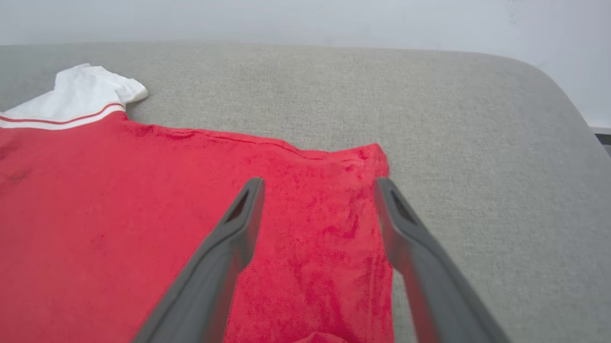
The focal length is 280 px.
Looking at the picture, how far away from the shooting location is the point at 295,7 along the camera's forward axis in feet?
1.758

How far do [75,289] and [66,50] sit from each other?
0.411 metres

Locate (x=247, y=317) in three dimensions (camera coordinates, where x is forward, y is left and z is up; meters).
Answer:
(0.186, 0.039, -0.097)

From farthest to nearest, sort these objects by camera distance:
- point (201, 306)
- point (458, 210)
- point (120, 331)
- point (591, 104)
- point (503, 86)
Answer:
point (591, 104) > point (503, 86) > point (458, 210) > point (120, 331) > point (201, 306)

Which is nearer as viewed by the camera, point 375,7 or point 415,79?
point 415,79

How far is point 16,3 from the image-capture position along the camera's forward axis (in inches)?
23.51

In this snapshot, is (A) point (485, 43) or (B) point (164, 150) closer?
(B) point (164, 150)

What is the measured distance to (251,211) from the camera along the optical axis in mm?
89

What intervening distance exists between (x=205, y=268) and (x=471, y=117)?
1.045 ft

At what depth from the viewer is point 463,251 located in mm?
212

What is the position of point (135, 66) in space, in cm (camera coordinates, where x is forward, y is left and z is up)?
(38.0, 23.1, 14.2)

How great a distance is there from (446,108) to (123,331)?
1.163ft

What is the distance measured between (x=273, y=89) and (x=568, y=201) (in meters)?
0.317

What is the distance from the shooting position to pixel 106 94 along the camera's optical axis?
1.044 ft

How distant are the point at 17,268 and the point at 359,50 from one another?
1.437 ft

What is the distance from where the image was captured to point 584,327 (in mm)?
180

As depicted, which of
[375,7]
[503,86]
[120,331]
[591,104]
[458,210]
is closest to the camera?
[120,331]

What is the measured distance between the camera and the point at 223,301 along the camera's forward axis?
6.9 cm

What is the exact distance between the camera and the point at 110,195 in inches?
9.74

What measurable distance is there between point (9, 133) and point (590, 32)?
920 millimetres

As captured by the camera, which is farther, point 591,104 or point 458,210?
point 591,104

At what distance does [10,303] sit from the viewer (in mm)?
204

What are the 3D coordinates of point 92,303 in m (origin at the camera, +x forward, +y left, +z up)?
(0.202, 0.155, -0.096)
